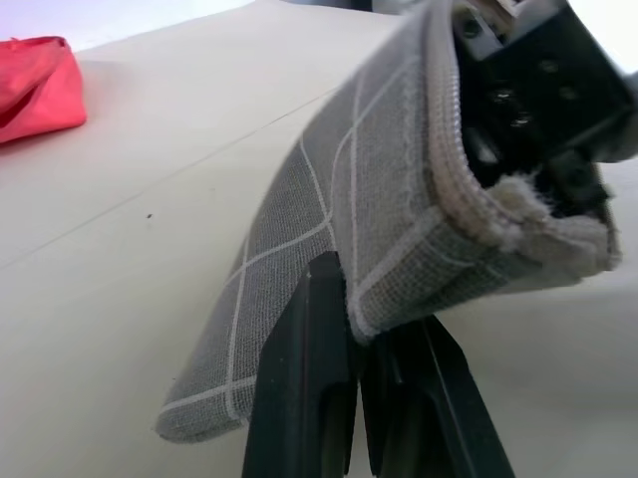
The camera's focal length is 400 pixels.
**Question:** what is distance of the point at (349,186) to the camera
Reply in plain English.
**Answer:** The depth of the point at (349,186) is 8.5 cm.

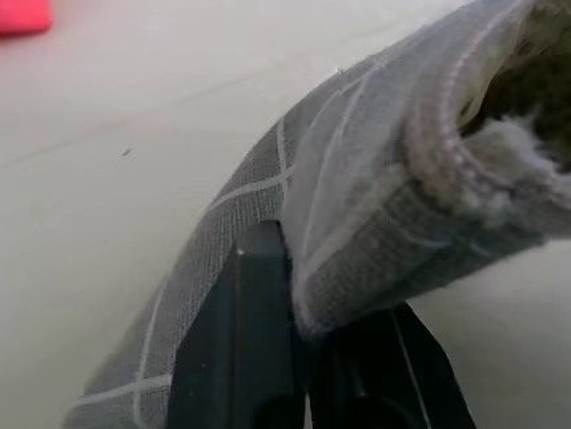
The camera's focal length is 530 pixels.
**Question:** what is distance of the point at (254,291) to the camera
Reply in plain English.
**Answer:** The depth of the point at (254,291) is 6.6 cm.

